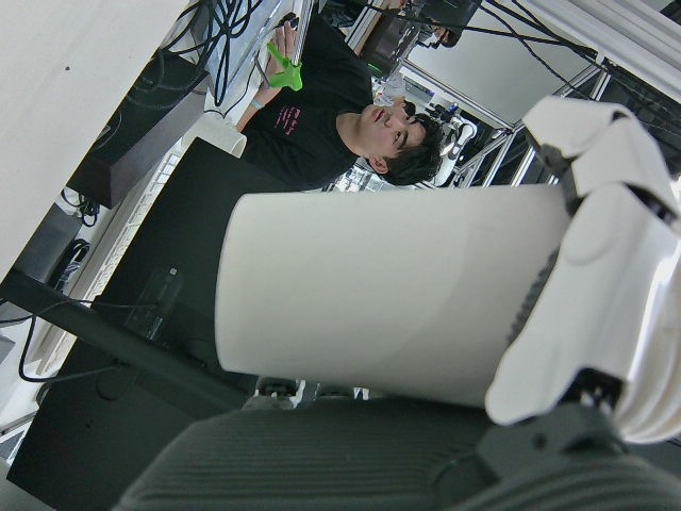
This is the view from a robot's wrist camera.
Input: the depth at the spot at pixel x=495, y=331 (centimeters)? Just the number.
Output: 11.1
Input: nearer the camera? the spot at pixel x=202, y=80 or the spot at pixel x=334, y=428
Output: spot at pixel x=334, y=428
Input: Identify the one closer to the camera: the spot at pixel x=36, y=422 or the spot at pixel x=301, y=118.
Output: spot at pixel x=36, y=422
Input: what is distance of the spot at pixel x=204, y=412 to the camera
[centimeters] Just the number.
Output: 63.6
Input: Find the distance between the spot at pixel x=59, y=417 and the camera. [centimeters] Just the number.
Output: 64.6
